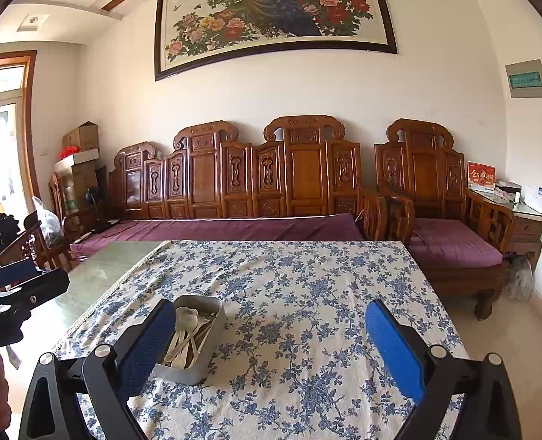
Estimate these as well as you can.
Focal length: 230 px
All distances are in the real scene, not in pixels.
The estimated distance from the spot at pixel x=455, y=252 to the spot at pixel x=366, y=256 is 21.0in.
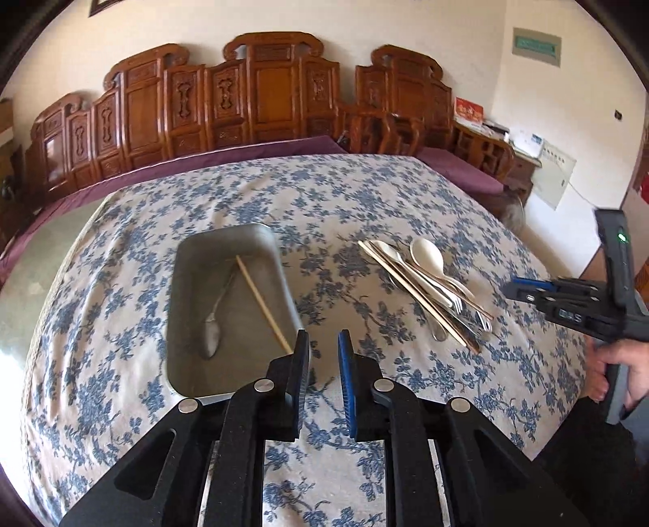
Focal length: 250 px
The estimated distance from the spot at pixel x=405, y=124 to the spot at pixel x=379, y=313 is 34.5in.
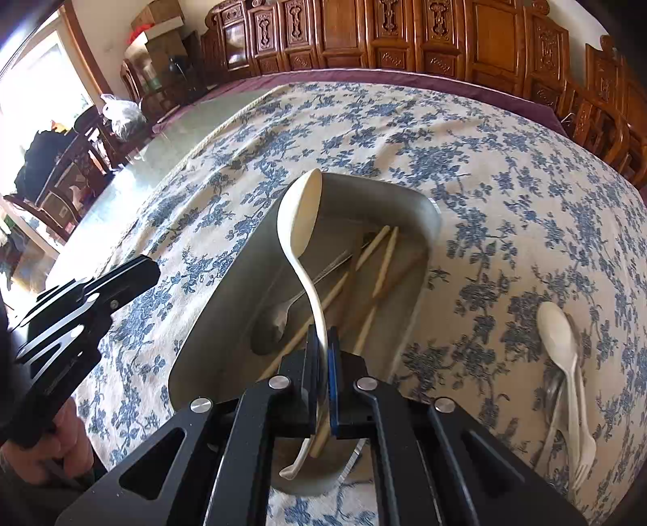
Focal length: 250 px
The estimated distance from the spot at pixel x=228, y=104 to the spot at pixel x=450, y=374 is 28.9in.
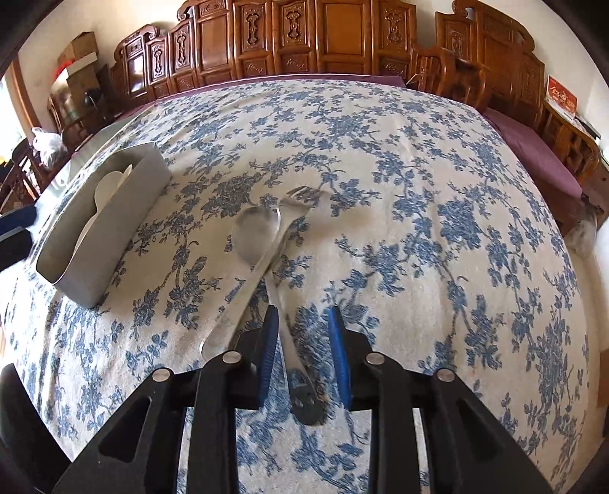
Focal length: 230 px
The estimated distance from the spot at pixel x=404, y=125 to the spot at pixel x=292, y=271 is 11.7in.
